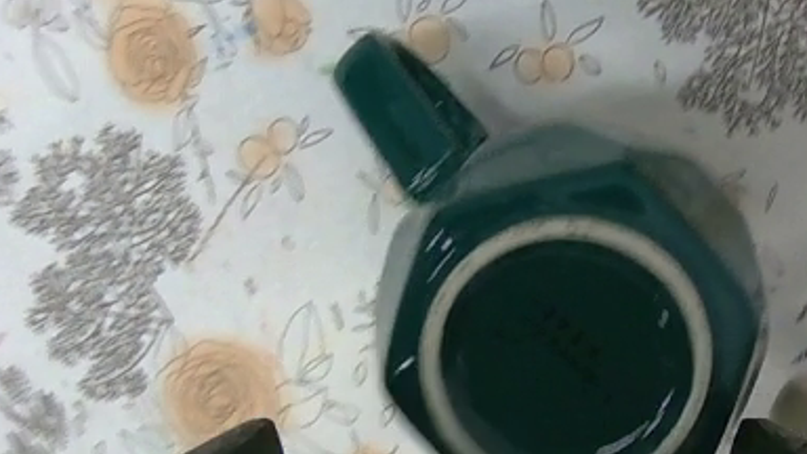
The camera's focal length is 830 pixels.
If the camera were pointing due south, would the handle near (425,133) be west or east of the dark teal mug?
east
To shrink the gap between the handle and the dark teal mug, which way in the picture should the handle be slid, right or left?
right
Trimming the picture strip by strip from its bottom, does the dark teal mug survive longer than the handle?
no
